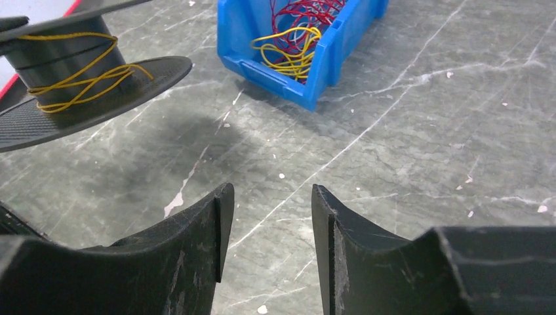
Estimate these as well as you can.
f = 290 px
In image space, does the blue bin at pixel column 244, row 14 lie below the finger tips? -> no
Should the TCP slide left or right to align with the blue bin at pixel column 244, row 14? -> left
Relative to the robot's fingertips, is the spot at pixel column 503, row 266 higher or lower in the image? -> lower
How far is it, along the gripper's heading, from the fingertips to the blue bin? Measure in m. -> about 0.304 m
